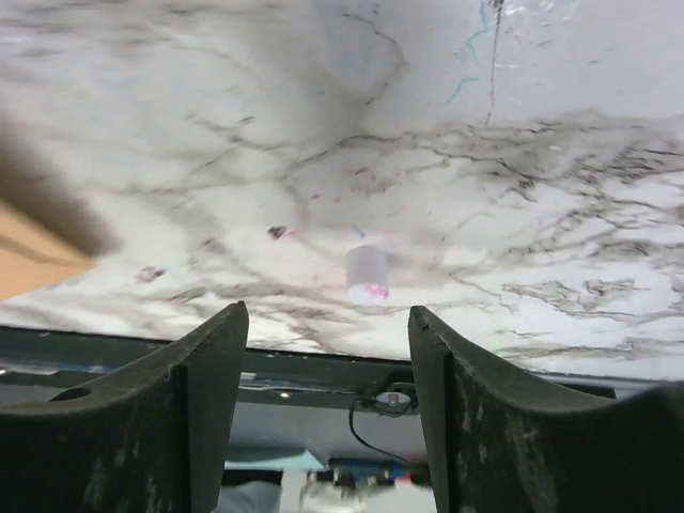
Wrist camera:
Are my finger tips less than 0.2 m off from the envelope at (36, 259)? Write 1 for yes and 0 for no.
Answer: 1
